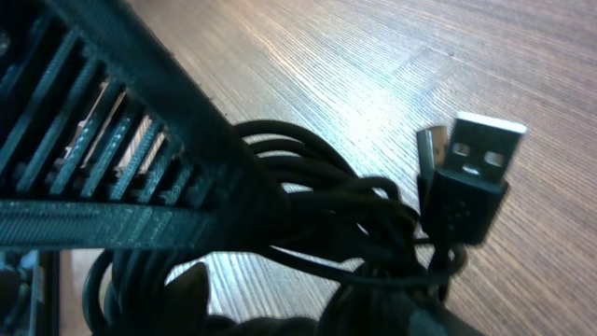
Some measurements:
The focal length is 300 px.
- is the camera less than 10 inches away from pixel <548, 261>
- Yes
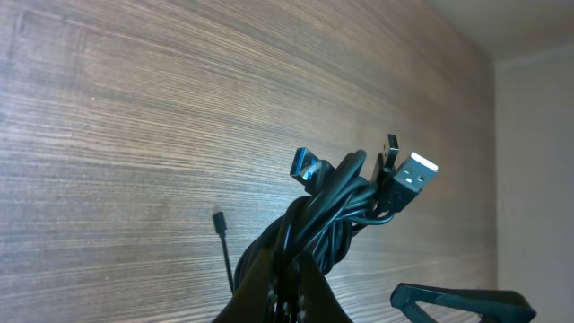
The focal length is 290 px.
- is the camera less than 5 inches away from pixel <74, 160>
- No
